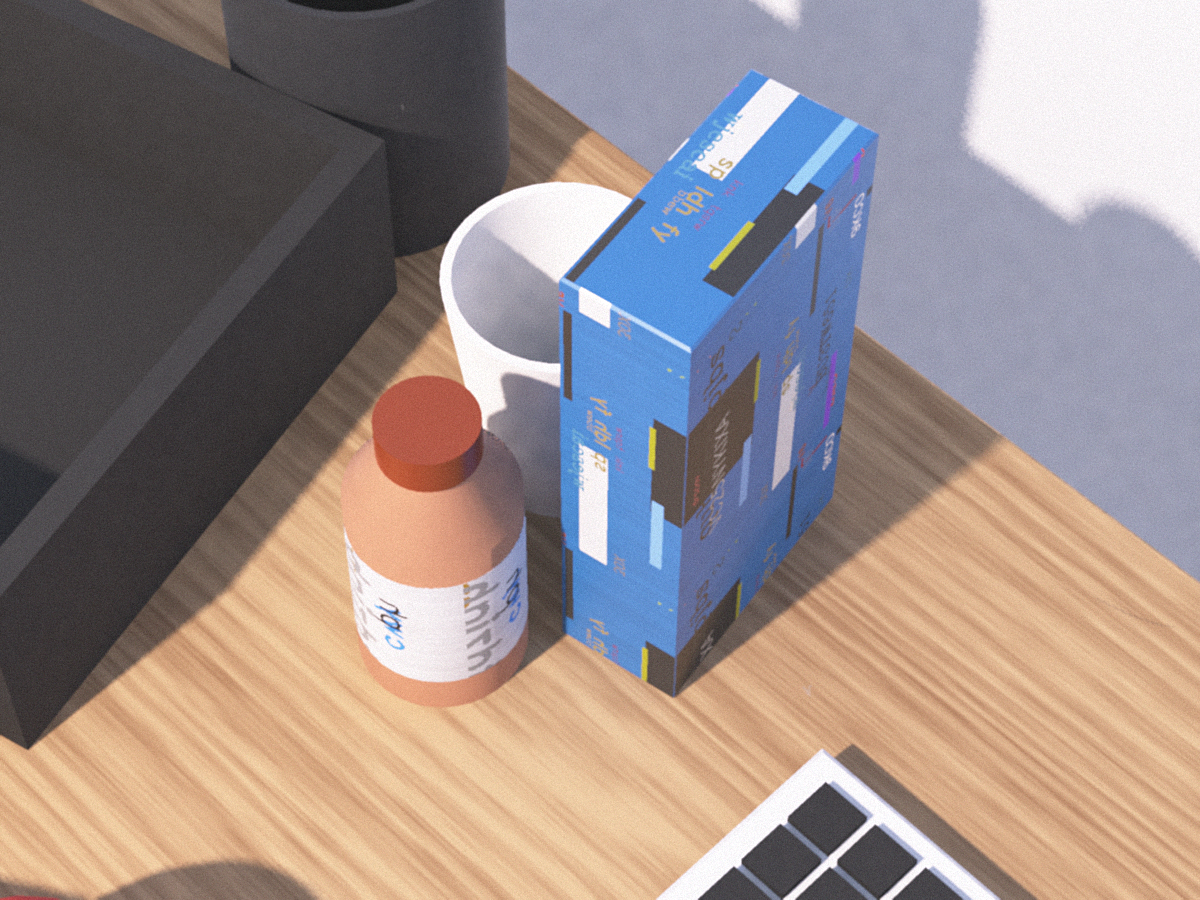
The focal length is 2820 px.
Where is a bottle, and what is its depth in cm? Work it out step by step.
Pixel: (436, 547)
Edge pixels: (346, 545), (525, 536)
Span in pixels = √((525 − 346)² + (545 − 536)²) = 179 px
Physical span ≈ 5.0 cm
Distance from the camera = focal length × physical span ÷ span in pixels = 2820 × 5.0 ÷ 179 = 78.8 cm
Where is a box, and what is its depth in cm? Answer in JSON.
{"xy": [708, 376], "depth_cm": 72.1}
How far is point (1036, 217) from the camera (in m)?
1.241
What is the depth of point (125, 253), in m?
0.934
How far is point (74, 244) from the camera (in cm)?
93.6
